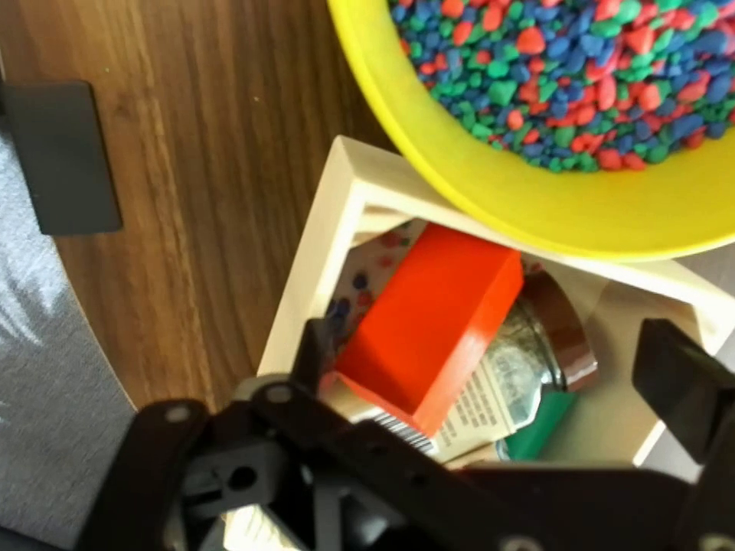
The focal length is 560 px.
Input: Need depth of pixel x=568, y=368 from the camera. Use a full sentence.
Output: Measured from the camera, pixel x=568, y=368 is 0.191m away.
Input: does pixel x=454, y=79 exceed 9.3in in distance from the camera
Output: No
